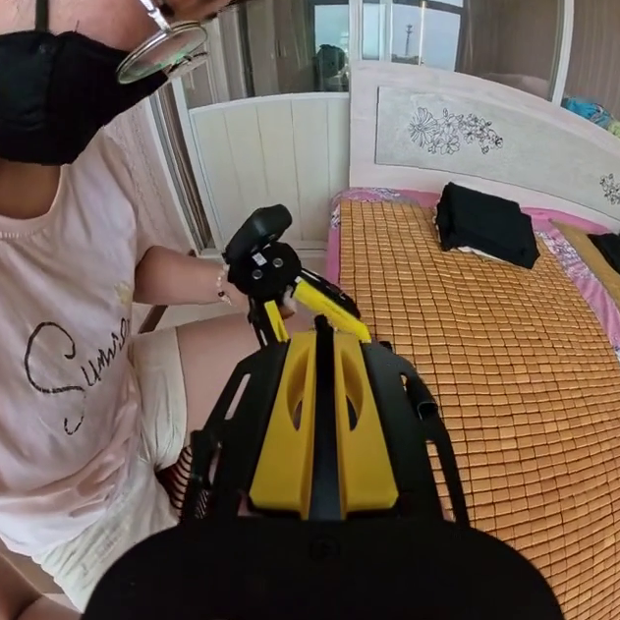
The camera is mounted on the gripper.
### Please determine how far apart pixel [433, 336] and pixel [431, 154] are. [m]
Pixel [433, 336] and pixel [431, 154] are 0.936 m apart.

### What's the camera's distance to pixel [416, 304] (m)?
In this image, the depth of pixel [416, 304] is roughly 0.684 m.

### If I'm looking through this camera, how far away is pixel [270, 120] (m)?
From the lens, pixel [270, 120] is about 1.145 m away.

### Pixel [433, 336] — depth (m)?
Pixel [433, 336] sits 0.609 m from the camera.

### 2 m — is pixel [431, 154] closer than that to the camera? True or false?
true

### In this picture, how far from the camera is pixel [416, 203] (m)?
In this image, the depth of pixel [416, 203] is roughly 1.092 m.

